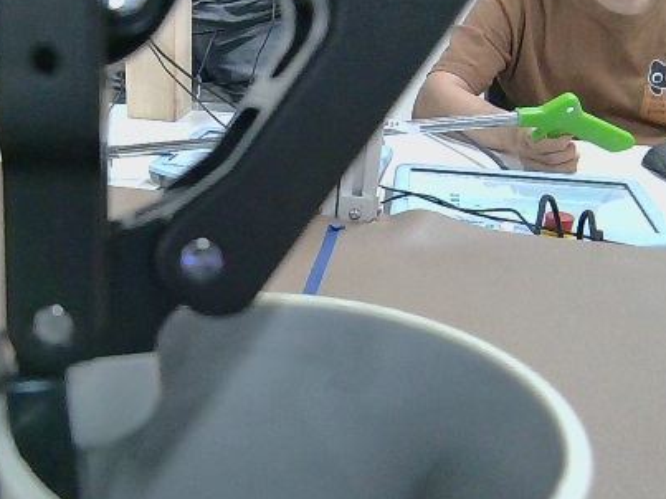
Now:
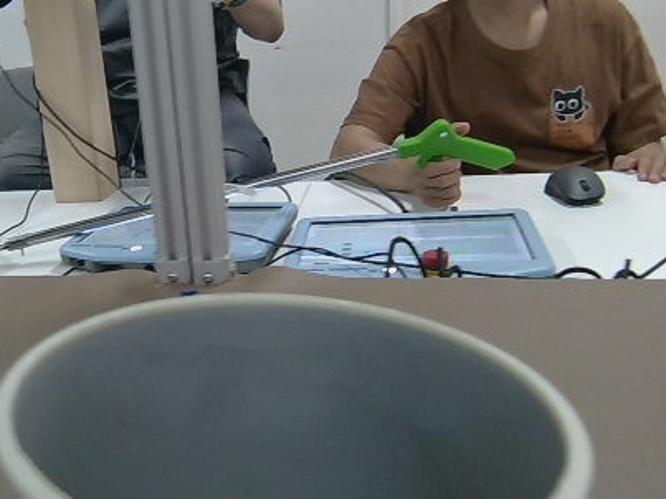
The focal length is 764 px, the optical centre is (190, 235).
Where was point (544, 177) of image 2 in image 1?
[642, 150]
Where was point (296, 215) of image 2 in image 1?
[392, 159]
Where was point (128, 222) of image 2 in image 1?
hidden
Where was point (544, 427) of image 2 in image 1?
on the gripper
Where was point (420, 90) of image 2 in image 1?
[515, 43]
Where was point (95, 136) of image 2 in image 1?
[176, 55]
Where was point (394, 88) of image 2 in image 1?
[489, 38]
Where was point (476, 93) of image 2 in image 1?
[573, 54]
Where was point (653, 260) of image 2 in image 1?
out of view
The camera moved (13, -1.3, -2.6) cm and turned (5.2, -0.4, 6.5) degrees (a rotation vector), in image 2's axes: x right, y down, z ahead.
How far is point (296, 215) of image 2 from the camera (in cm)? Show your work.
Match in image 1: (392, 159)
Lens distortion: small
With the camera's turn undone = (392, 159) rotated by (-5.2, 0.4, -6.5) degrees = (390, 206)
Parallax in x = 390 − 296 = 94 px
Pixels from centre = 390 − 190 = 200 px
Depth = (focal length × move right − pixels from centre × move ahead) ÷ parallax = (764 × 13 − 200 × (-2.6)) ÷ 94 = (9932 − (-520)) ÷ 94 = 10452 ÷ 94 = 111.2 cm
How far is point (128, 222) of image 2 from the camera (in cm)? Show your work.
Match in image 1: hidden, so can't triangulate
Depth by eye ≈ 112.2 cm
